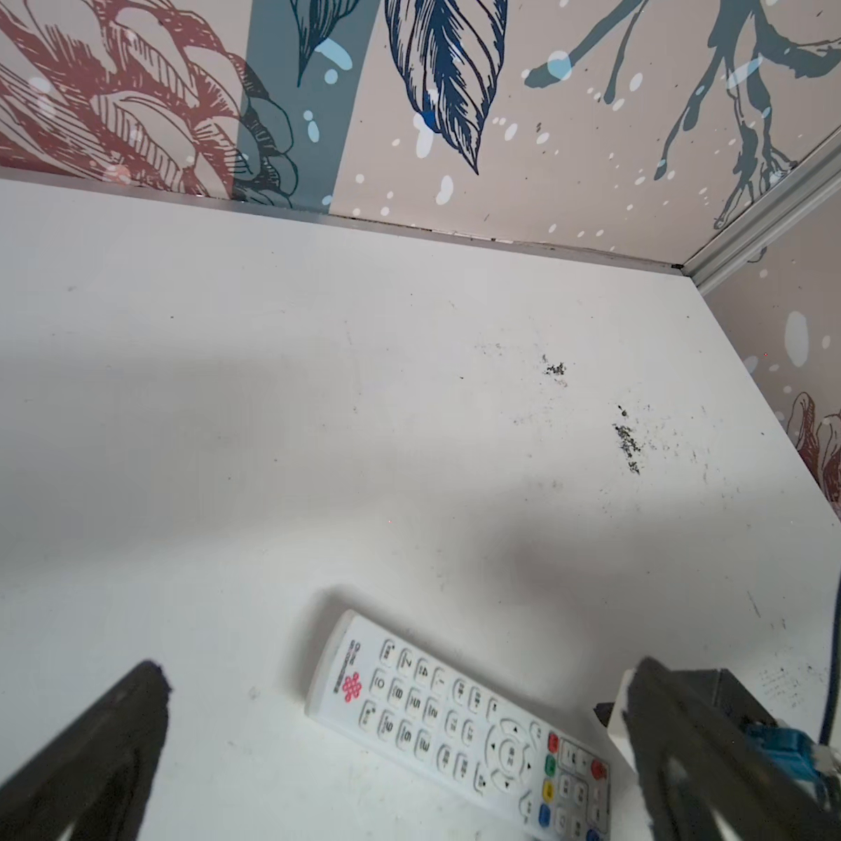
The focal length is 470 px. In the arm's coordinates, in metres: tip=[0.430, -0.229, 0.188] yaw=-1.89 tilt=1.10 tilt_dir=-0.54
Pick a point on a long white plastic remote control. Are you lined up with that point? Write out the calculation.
Long white plastic remote control: at (385, 693)
Spot straight below the gripper: (246, 722)
Gap right in the image ≈ 0.065 m
Gap up in the image ≈ 0.012 m
Image right, in the arm's axes = (cos(yaw), sin(yaw)) = (cos(-1.89), sin(-1.89)) = (-0.314, -0.949)
Image up, in the arm's axes = (-sin(yaw), cos(yaw)) = (0.949, -0.314)
Move = gap right × image right + gap up × image up = 0.065 × (-0.314, -0.949) + 0.012 × (0.949, -0.314) = (-0.009, -0.065) m
New position = tip + move = (0.430, -0.229) + (-0.009, -0.065) = (0.421, -0.294) m
Length of the move = √((-0.009)² + (-0.065)²) = 0.066 m
Lined up (within 0.02 m)? 0.066 ≥ 0.02, so no
